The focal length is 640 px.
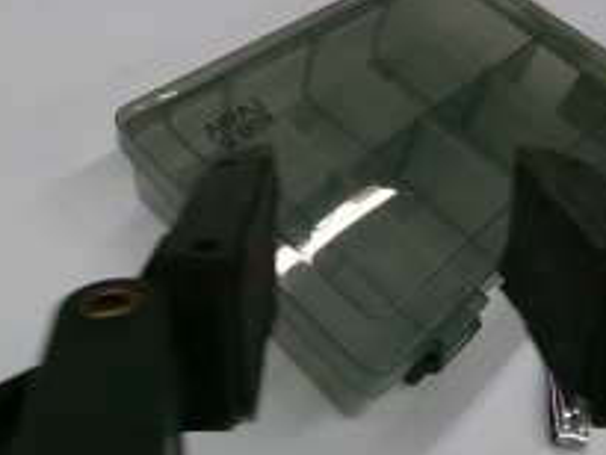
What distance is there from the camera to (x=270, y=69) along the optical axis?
27.6 cm

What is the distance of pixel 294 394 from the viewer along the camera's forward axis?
0.760ft

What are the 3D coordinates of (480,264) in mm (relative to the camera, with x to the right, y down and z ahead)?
(60, 12, 214)

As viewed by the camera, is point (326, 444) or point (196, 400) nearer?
point (196, 400)

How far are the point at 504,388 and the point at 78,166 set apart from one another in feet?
0.635

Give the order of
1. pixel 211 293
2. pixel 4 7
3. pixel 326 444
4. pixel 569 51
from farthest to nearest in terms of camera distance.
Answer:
1. pixel 4 7
2. pixel 569 51
3. pixel 326 444
4. pixel 211 293

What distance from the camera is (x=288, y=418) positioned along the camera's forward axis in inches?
8.93

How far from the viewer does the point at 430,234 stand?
276 mm

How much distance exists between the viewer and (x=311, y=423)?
0.743 feet

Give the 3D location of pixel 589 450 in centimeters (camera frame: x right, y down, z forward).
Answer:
(10.6, 8.2, 23.1)

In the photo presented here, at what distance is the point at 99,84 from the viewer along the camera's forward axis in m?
0.302

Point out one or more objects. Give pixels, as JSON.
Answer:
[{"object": "smoky see-through compartment box", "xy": [394, 128]}, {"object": "small metal nail clipper", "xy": [569, 418]}]

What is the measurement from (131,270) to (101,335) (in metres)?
0.186

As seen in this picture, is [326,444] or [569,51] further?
[569,51]

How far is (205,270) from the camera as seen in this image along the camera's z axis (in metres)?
0.077

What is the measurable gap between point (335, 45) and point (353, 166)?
0.086 m

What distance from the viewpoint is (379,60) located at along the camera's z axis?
0.326m

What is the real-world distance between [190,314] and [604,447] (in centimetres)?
21.0
